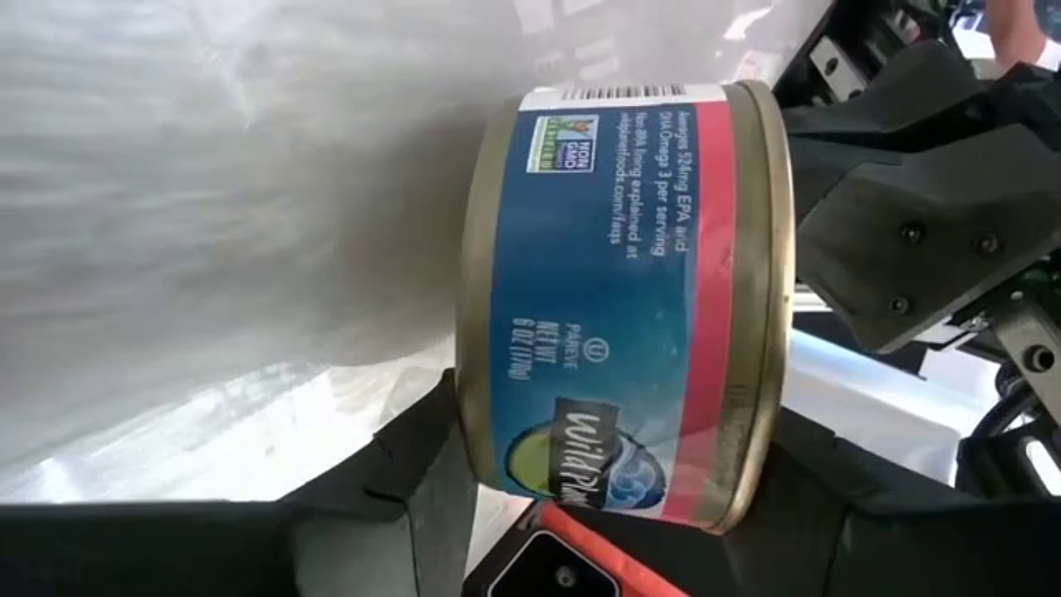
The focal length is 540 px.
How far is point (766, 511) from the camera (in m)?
0.07
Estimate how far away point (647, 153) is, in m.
0.07
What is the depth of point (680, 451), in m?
0.07
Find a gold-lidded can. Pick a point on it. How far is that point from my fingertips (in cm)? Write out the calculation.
Where the fingertips would meet: pixel (585, 397), depth ≈ 11.0 cm
Gold-lidded can: pixel (624, 312), depth ≈ 7.0 cm
Ahead = object depth - fingertip depth = 7.0 - 11.0 = -4.0 cm
Right of the fingertips ≈ 0.1 cm
Down from the fingertips ≈ -1.8 cm
Straight-line distance = √(ahead² + right² + down²) = √((-4.0)² + 0.1² + (-1.8)²) = 4.4 cm
